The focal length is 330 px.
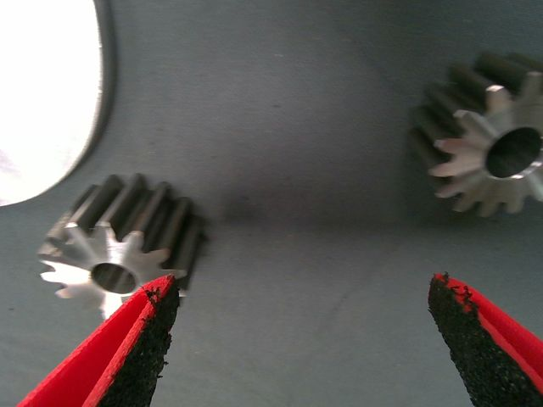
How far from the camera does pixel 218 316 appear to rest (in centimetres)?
17.0

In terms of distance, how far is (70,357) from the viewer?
2.54 inches

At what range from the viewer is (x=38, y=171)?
0.112m

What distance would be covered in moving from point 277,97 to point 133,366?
0.082 m

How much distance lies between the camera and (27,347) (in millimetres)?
190

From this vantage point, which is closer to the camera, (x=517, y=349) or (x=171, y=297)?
(x=517, y=349)

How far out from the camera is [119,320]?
7.6cm

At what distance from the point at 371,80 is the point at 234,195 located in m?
0.063

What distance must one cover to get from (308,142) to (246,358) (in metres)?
0.142

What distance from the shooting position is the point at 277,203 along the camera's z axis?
127mm

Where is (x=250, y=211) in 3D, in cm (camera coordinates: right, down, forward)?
(-1.0, 0.5, 13.0)

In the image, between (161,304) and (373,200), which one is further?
(373,200)

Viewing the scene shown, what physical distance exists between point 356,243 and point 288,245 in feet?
0.095

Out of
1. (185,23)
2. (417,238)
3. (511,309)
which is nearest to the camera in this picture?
(185,23)

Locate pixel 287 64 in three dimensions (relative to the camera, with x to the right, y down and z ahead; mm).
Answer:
(3, -40, 97)

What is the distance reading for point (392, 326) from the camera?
0.171m

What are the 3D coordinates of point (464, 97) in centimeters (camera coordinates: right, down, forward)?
(5.2, -2.8, 8.9)

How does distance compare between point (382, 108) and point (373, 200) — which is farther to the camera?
point (373, 200)

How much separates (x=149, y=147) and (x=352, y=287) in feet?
0.354

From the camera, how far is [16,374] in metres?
0.208

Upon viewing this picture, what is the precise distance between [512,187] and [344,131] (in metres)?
0.052

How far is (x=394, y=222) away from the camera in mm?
131

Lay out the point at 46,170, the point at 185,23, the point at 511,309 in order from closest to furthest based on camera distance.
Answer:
the point at 185,23, the point at 46,170, the point at 511,309
